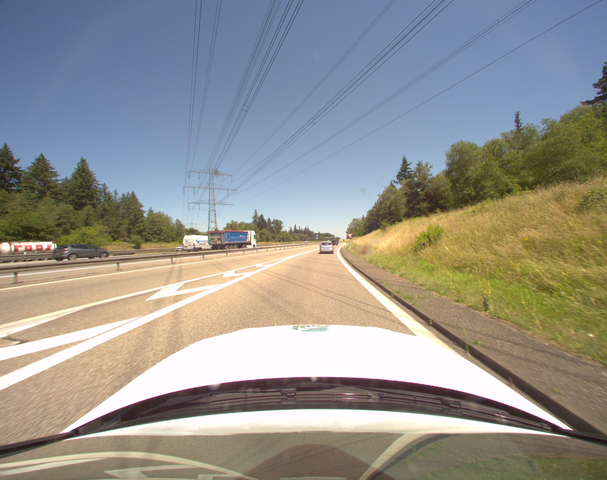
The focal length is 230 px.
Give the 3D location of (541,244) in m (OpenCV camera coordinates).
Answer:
(6.71, 0.16, 6.53)

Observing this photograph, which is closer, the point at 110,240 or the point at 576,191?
the point at 576,191

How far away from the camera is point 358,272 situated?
1086 centimetres

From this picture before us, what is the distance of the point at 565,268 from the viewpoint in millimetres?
4950

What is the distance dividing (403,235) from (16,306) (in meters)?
20.4

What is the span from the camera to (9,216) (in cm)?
5752

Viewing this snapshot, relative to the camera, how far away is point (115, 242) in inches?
2804

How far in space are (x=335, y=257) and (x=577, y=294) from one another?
1645cm

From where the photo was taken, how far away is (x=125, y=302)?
5664mm

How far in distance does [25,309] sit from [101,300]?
4.43 feet

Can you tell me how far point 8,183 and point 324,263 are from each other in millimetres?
113631

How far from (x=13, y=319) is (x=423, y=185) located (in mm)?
41797

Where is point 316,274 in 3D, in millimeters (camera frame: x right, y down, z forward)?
(400, 1627, 10541)

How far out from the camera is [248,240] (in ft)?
135

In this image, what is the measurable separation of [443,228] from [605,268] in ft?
28.6

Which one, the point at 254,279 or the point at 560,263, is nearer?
the point at 560,263

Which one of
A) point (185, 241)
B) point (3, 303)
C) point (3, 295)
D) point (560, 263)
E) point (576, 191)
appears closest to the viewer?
point (560, 263)

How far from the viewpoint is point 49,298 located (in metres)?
6.13

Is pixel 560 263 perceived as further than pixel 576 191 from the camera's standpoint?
No

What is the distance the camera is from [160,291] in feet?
22.6

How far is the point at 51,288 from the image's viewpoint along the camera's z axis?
769cm

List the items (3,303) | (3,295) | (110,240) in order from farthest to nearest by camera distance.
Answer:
(110,240)
(3,295)
(3,303)

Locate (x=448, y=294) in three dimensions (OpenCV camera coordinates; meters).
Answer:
(3.44, 1.34, 5.55)
